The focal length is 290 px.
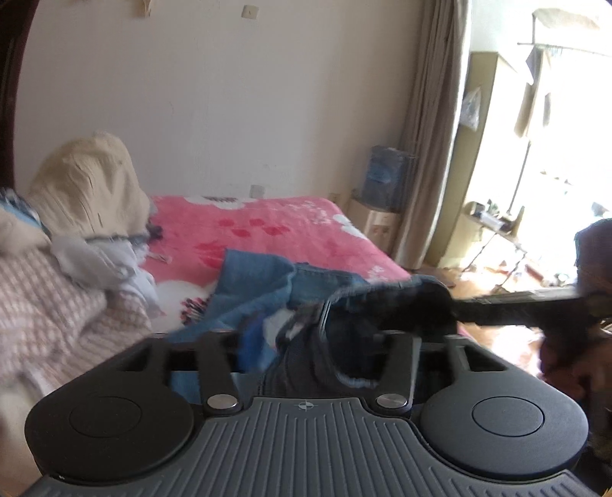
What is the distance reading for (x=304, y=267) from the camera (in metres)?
0.576

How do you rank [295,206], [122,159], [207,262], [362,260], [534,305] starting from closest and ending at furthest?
[534,305] < [122,159] < [207,262] < [362,260] < [295,206]

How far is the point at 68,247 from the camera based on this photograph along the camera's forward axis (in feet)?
0.679

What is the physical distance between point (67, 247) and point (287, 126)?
1.614 metres

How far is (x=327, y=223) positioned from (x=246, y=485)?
34.15 inches

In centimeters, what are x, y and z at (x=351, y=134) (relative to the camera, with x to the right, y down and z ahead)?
(28.6, -78.8, 179.2)

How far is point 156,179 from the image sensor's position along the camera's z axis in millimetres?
1463

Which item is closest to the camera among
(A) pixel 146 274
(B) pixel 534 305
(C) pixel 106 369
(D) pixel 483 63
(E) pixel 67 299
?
(C) pixel 106 369

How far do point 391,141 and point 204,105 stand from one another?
1312mm

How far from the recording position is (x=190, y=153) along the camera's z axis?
58.40 inches

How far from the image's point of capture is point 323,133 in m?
1.732

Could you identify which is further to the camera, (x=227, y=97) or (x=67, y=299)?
(x=227, y=97)

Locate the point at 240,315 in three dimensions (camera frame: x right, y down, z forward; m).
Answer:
(-0.087, 0.080, 0.348)

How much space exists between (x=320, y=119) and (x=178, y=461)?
73.06 inches

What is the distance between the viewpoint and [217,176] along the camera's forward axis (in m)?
1.615

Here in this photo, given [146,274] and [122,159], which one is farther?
[122,159]

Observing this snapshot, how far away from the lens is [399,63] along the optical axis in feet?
5.283

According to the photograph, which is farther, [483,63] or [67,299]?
[483,63]

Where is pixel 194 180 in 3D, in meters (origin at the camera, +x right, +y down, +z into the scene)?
(-0.678, -0.423, 1.568)

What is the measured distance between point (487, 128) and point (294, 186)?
4.653ft

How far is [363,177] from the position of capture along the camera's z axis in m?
1.997

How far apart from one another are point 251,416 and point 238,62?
1.713 metres

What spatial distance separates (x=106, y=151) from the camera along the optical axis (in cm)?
38.6
